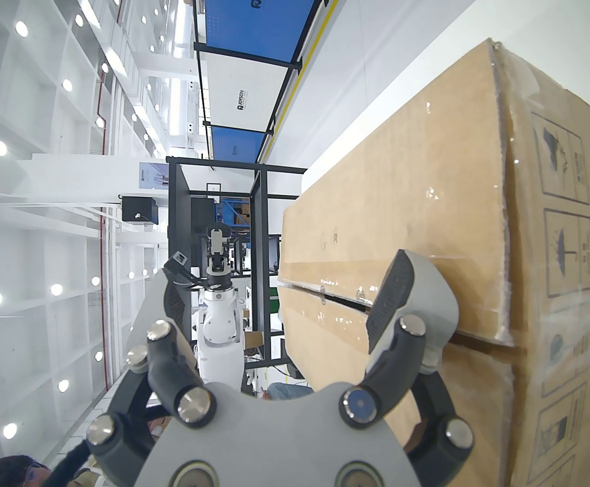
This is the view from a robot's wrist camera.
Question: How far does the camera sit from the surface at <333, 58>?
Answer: 1.76 meters.

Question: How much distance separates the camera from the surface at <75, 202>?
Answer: 2.52 meters.

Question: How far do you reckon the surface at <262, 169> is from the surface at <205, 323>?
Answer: 0.59 meters.

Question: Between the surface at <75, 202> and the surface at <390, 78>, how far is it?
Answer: 3.36 meters.

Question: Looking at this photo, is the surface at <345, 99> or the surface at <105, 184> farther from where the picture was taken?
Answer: The surface at <105, 184>.

